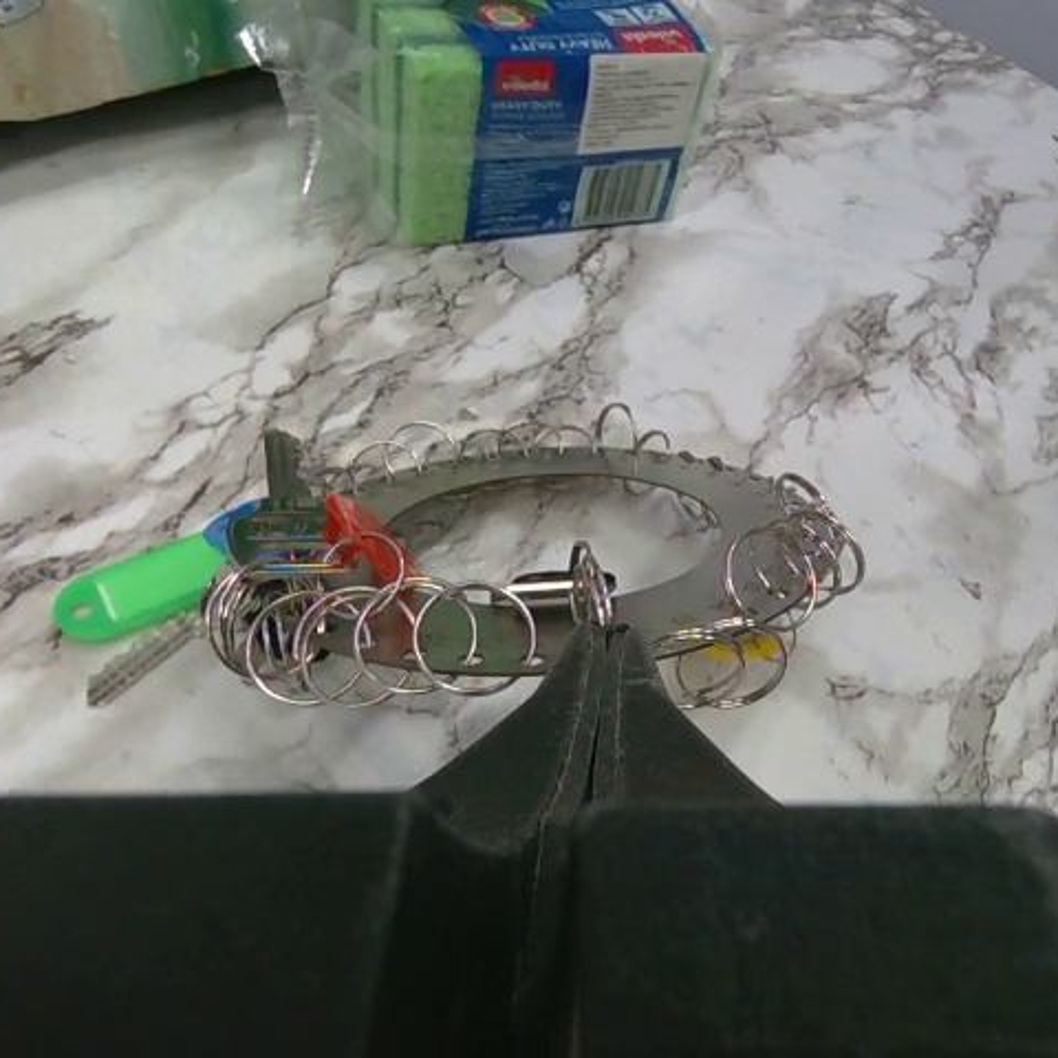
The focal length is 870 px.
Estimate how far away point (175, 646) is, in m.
0.223
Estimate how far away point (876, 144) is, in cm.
45.9
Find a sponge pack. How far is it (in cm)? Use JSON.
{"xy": [523, 115], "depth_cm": 29.9}
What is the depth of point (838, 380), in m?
0.345
